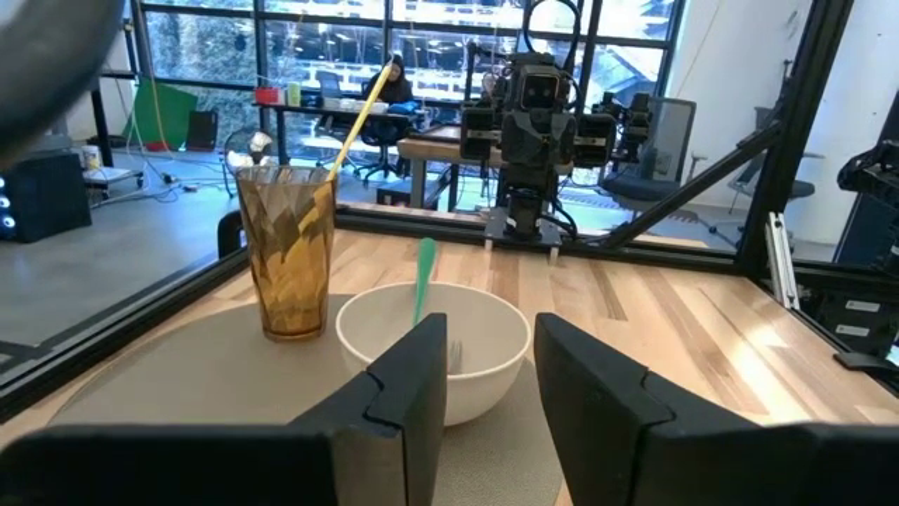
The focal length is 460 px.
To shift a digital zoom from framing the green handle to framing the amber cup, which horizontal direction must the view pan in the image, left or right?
left
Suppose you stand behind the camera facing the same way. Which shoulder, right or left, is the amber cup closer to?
left
